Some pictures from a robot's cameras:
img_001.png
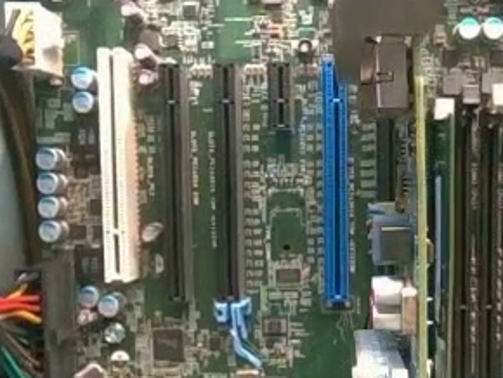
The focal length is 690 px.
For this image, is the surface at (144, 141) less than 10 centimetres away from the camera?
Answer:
no
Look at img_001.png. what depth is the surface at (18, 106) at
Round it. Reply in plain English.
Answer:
About 27 centimetres from the camera.
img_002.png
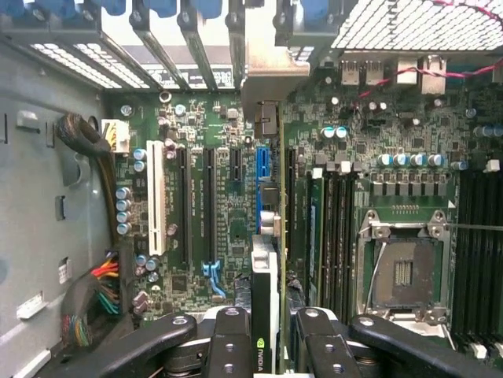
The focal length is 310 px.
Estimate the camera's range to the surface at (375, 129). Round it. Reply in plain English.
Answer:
I'd say 24 centimetres.
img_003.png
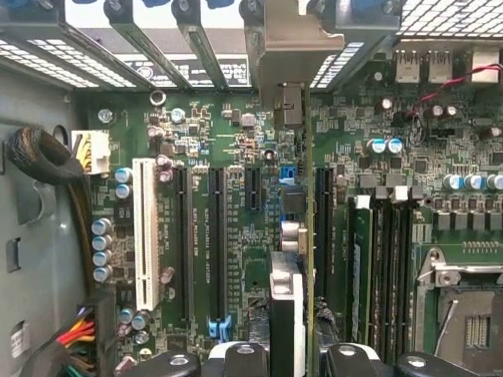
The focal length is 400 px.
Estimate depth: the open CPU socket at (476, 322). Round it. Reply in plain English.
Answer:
Somewhere near 23 centimetres.
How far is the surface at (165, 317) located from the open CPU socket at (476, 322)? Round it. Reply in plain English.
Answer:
19 centimetres
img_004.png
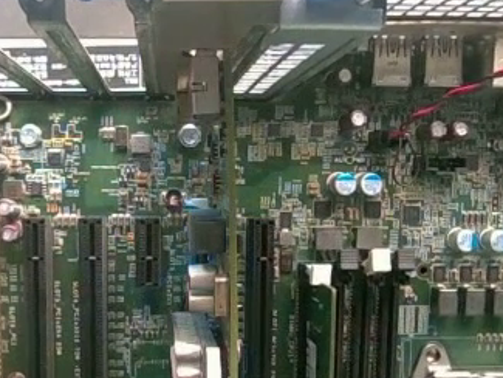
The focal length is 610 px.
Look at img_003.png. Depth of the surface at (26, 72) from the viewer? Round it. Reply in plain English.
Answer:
It's about 17 centimetres away.
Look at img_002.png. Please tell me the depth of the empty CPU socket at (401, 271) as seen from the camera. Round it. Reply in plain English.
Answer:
Estimated at 25 centimetres.
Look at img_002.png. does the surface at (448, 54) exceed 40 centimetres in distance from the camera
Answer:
no
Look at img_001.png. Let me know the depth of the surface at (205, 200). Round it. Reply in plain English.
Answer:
27 centimetres.
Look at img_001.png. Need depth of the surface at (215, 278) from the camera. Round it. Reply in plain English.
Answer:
Estimated at 27 centimetres.
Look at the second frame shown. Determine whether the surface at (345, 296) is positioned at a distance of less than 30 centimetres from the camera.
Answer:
yes
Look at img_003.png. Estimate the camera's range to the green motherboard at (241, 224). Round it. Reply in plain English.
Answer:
Its depth is about 23 centimetres.
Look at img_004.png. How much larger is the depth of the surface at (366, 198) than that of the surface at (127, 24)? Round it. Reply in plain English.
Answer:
I'd say 11 centimetres.
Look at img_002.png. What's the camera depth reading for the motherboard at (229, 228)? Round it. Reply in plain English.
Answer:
25 centimetres, roughly.
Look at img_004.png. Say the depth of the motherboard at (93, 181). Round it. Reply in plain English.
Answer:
About 22 centimetres from the camera.
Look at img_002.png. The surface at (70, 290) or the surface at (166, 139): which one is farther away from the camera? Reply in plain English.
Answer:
the surface at (166, 139)
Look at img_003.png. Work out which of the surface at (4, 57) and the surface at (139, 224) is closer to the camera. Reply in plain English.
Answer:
Going with the surface at (4, 57).
